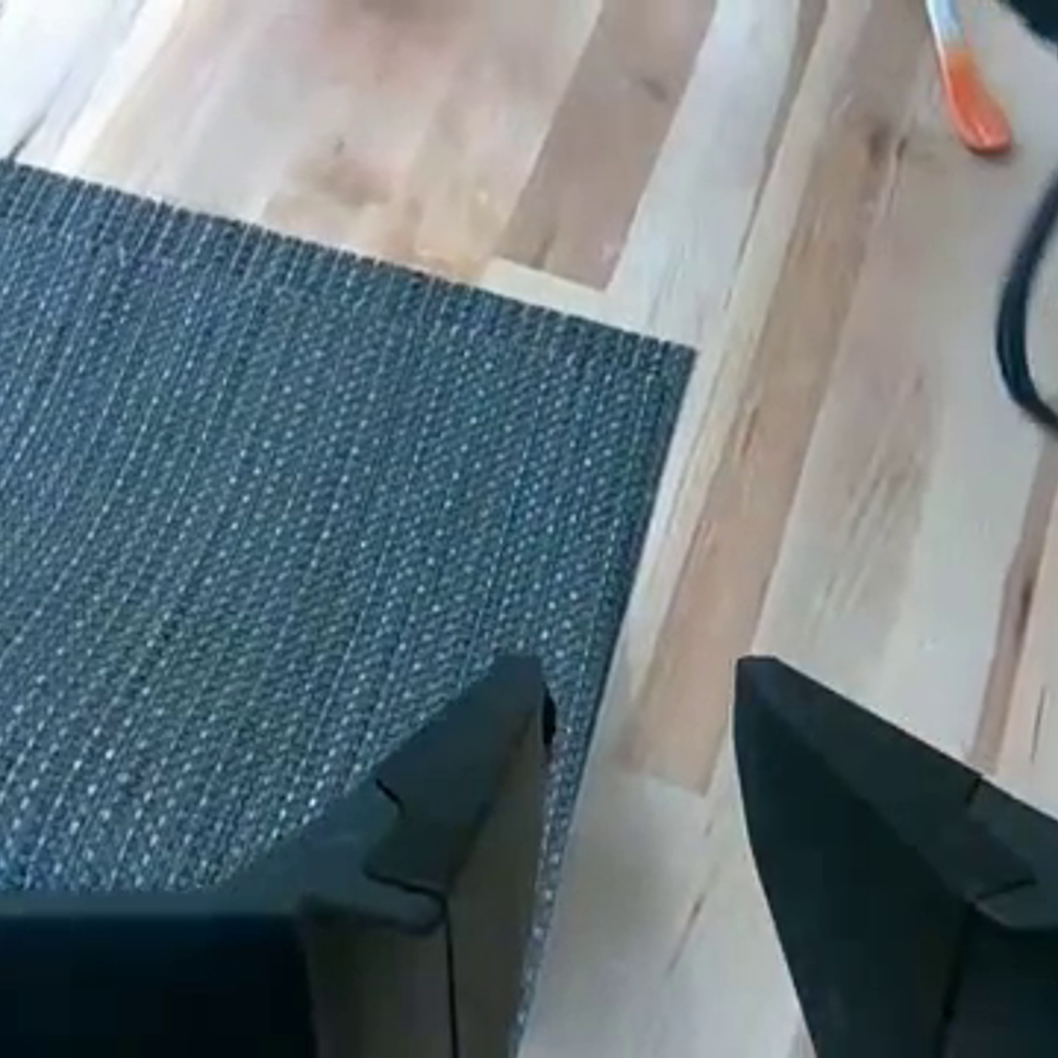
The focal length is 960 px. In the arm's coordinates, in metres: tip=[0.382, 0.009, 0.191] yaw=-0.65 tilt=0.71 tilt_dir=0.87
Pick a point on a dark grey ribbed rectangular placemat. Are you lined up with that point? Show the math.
Dark grey ribbed rectangular placemat: pixel (104, 559)
Where the gripper would land if it went straight down: (553, 822)
Offset right in the picture ≈ -0.145 m
Offset up in the picture ≈ 0.080 m
Picture right, in the arm's axes = (cos(yaw), sin(yaw)) = (cos(-0.65), sin(-0.65)) = (0.796, -0.605)
Picture up, in the arm's axes = (-sin(yaw), cos(yaw)) = (0.605, 0.796)
Move = offset right × picture right + offset up × picture up = -0.145 × (0.796, -0.605) + 0.080 × (0.605, 0.796) = (-0.067, 0.151) m
Target = tip + move = (0.382, 0.009) + (-0.067, 0.151) = (0.315, 0.160) m
Distance to move = √((-0.067)² + 0.151²) = 0.165 m
Lined up (within 0.02 m)? 0.165 ≥ 0.02, so no
